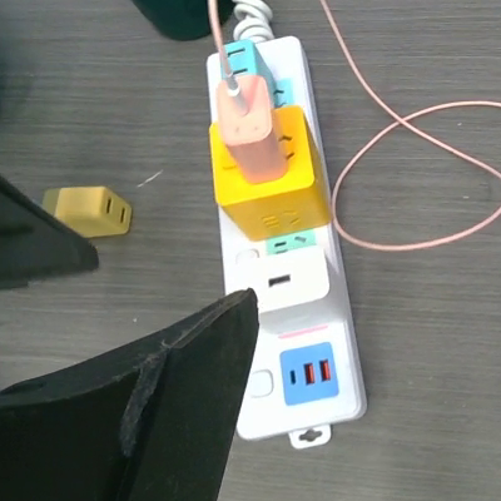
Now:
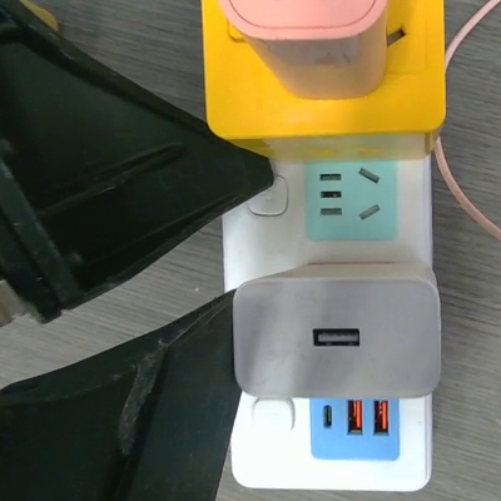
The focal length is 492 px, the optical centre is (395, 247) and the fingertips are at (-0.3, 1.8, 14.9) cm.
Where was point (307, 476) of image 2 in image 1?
[283, 421]
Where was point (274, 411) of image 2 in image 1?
[261, 381]
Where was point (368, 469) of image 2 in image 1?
[321, 406]
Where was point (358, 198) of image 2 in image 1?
[295, 248]
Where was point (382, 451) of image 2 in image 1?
[328, 392]
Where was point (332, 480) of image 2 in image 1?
[300, 418]
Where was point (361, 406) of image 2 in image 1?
[312, 366]
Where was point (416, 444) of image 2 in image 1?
[347, 380]
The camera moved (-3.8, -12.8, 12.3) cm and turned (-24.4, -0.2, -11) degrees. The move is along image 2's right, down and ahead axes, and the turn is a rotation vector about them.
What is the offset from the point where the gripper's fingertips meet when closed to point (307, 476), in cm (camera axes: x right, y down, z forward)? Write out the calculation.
Same point in image 1: (283, 421)
Lens distortion: small
With the camera's turn undone = (283, 421) rotated by (24.4, 0.2, 11) degrees = (280, 183)
Parallax in y = 183 - 476 = -293 px
Pixels from centre = 183 - 247 = -64 px
Depth = (focal length * move down - pixels from centre * move ahead) / parallax = (492 * (-12.8) - (-64) * 12.3) / (-293) = (-6297.6 - (-787.2)) / (-293) = -5510.4 / (-293) = 18.8 cm
Right of the camera = (x - centre x) * depth / focal length = (307 - 395) * 18.8 / 492 = -3.4 cm
Down from the camera = (y - centre y) * depth / focal length = (476 - 247) * 18.8 / 492 = 8.8 cm
Offset = (right, down, depth) - fingertips = (-3.4, 8.8, 18.8) - (-0.3, 1.8, 14.9) = (-3.1, 7.0, 3.9) cm
Would the fingertips close on that exact spot? no
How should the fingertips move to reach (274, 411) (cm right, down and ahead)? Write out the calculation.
Same point in image 1: (261, 381)
Lens distortion: small
With the camera's turn undone = (261, 381) rotated by (24.4, 0.2, 11) degrees = (262, 141)
Parallax in y = 141 - 411 = -270 px
Pixels from centre = 141 - 247 = -106 px
Depth = (focal length * move down - pixels from centre * move ahead) / parallax = (492 * (-12.8) - (-106) * 12.3) / (-270) = (-6297.6 - (-1303.8)) / (-270) = -4993.8 / (-270) = 18.5 cm
Right of the camera = (x - centre x) * depth / focal length = (274 - 395) * 18.5 / 492 = -4.5 cm
Down from the camera = (y - centre y) * depth / focal length = (411 - 247) * 18.5 / 492 = 6.2 cm
Offset = (right, down, depth) - fingertips = (-4.5, 6.2, 18.5) - (-0.3, 1.8, 14.9) = (-4.2, 4.4, 3.6) cm
Would the fingertips close on that exact spot? no
